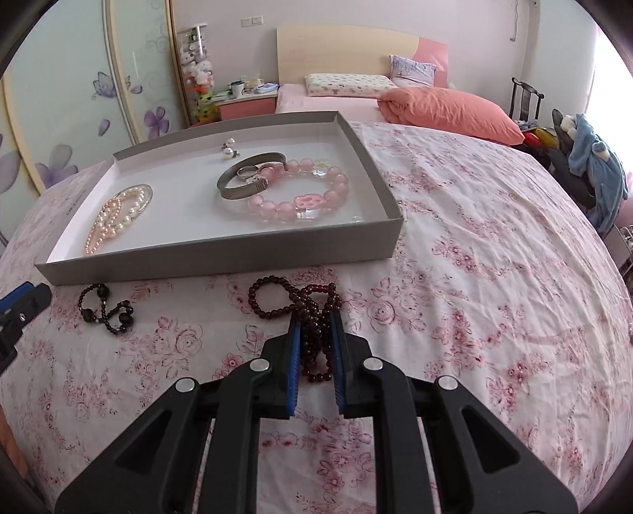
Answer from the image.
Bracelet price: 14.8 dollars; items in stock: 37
Answer this for the image: the tray at (222, 253) closer to the camera than the bed at (495, 245)?
yes

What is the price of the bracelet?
The bracelet costs 14.8 dollars.

Range to the spot at (174, 273) (cm)? A rough figure will do. Digits only.
14

Can you estimate how far the tray at (222, 253) is from the spot at (177, 83) (cm)? A rough figure will do. Digits only.
227

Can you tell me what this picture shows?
A black gripper reaches toward dark red beads on a floral bedspread, near a shallow box holding jewelry, in a bedroom with pillows at the far end of the bed.

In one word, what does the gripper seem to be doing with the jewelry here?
Sorting

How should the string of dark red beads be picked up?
Grip it gently and lift it slowly so the strand doesn't snag or snap.

